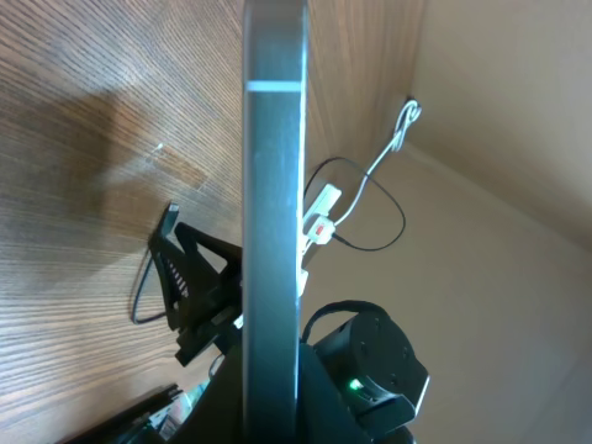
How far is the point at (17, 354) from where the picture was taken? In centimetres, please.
Measured from the camera, the point at (17, 354) is 28.4 centimetres away.
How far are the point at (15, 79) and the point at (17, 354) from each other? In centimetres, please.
In the real scene, the point at (15, 79) and the point at (17, 354) are separated by 21.5 centimetres, point to point.
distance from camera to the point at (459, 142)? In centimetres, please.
The depth of the point at (459, 142) is 89.9 centimetres.
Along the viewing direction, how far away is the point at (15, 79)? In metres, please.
The distance from the camera to the point at (15, 79) is 0.168 metres.
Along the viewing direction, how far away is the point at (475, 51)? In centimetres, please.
The distance from the camera to the point at (475, 51) is 60.1 centimetres.
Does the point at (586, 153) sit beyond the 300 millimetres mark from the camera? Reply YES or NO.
YES
